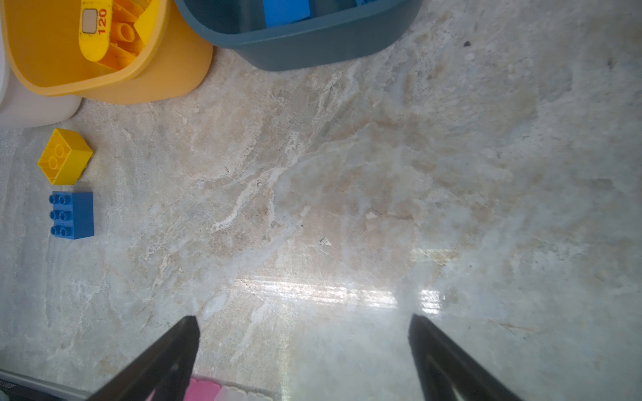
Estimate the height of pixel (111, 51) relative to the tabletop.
3.2 cm

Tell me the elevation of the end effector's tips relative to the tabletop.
9.7 cm

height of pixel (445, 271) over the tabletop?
0.0 cm

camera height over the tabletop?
18.4 cm

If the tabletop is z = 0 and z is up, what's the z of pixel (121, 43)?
2.3 cm

